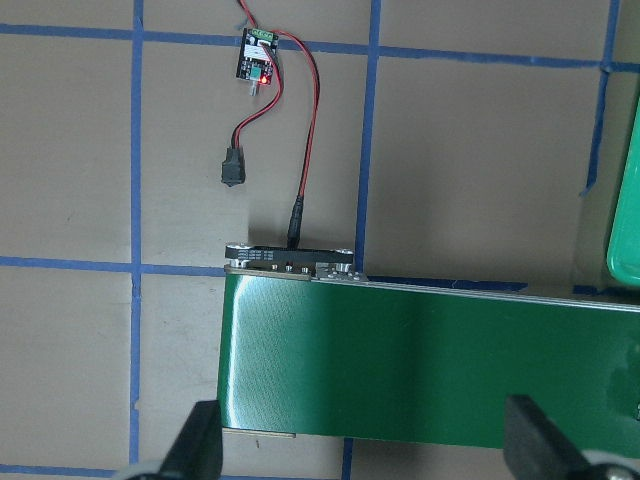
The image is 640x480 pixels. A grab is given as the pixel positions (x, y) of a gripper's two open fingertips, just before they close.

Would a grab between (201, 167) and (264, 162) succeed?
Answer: Yes

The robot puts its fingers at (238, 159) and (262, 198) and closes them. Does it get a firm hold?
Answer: No

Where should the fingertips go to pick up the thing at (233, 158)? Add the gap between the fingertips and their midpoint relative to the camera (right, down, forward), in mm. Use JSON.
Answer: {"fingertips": [[214, 167], [253, 166]], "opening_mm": 41, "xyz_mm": [-93, -79, 486]}

